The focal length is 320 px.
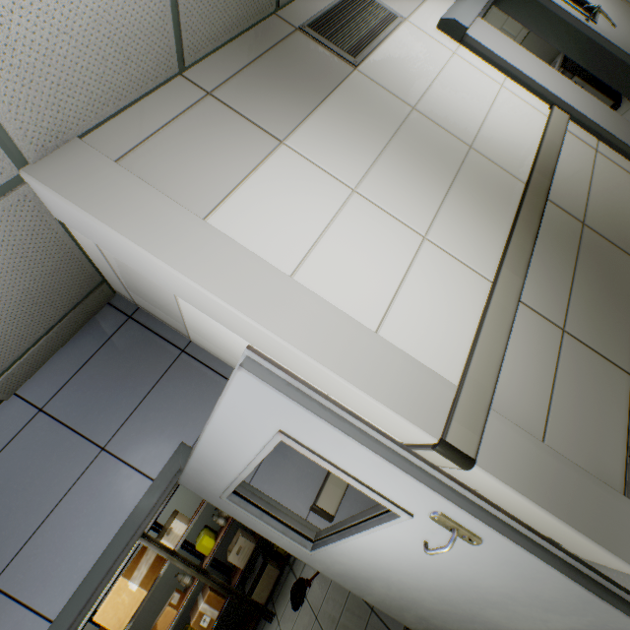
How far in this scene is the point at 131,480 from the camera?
211cm

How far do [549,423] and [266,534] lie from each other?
181 cm

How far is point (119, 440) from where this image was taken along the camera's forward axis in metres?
2.17

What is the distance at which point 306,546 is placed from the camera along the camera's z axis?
6.34ft

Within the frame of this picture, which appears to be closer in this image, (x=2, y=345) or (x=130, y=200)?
(x=130, y=200)

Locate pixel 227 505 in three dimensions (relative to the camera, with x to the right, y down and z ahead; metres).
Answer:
(-0.55, 1.21, 2.00)

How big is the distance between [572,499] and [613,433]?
0.53m

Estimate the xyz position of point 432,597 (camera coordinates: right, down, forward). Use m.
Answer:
(0.64, 1.55, 1.73)

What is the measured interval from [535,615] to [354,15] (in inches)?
156

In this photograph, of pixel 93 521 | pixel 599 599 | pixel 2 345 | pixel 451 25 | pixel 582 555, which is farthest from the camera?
pixel 451 25

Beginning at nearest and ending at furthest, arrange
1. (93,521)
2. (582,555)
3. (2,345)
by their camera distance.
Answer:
(582,555) < (2,345) < (93,521)

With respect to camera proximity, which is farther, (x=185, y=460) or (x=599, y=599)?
(x=185, y=460)

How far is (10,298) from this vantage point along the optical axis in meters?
1.65

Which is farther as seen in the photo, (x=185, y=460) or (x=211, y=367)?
(x=211, y=367)

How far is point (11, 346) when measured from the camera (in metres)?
1.84

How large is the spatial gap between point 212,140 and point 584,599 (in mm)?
2682

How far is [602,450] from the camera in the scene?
165cm

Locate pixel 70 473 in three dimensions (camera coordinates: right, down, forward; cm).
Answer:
(-158, 103, 204)

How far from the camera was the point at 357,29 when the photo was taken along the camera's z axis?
243 cm

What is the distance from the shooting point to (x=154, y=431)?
224 cm

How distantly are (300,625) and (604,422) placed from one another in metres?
4.05

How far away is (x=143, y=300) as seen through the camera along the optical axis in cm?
224

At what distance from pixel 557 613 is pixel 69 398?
9.74ft
